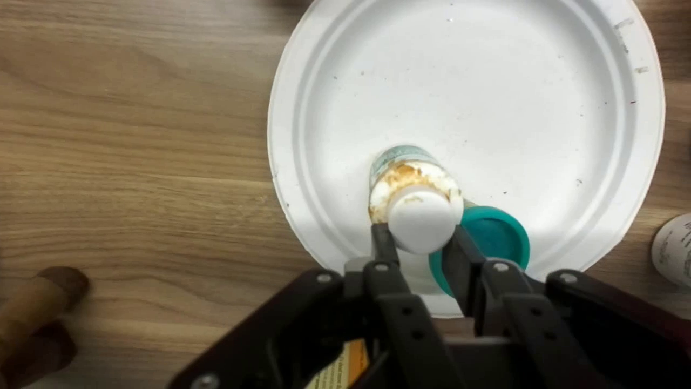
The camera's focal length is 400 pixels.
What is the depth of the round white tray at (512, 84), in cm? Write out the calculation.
Physical size: about 22.1 cm
Edges: (268, 139), (661, 139)
Apparent size = 661 - 268 = 393 px
Distance from the camera = focal length * physical size / apparent size = 400 * 22.1 / 393 = 22.5 cm
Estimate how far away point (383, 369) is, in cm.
8.7
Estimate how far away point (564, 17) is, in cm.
22.2
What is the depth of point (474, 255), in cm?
13.7
